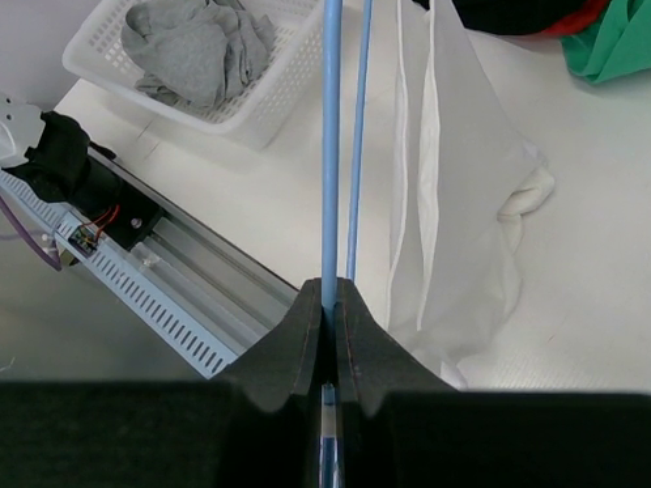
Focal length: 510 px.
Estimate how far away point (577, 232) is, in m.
0.475
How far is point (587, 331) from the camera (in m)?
0.438
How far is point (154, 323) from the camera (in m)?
0.583
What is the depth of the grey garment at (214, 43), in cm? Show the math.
Real span ≈ 18.9 cm
Edges: (140, 67), (272, 25)
Apparent span = √((272 − 140)² + (67 − 25)²) = 139 px
Distance from the camera = focal length × real span ÷ apparent span = 510 × 18.9 ÷ 139 = 69.3 cm
